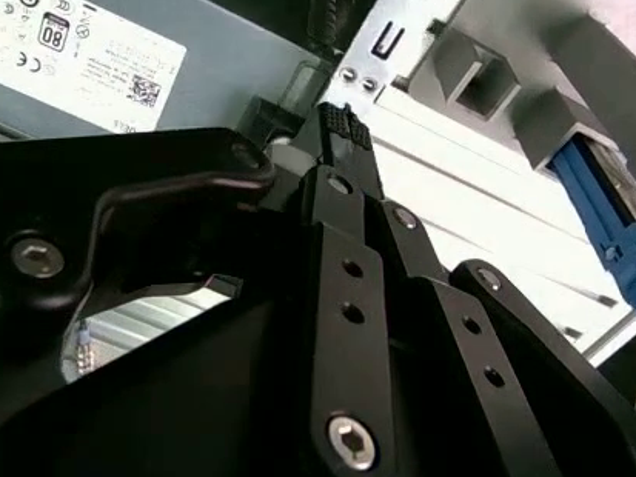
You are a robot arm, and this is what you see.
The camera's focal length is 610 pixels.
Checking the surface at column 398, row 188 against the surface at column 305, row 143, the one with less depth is the surface at column 305, row 143.
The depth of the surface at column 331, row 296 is 0.087m.
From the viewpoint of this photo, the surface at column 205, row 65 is 0.199m away.
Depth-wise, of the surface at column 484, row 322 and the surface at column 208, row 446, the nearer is the surface at column 208, row 446.
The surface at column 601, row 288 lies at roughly 0.471m from the camera.
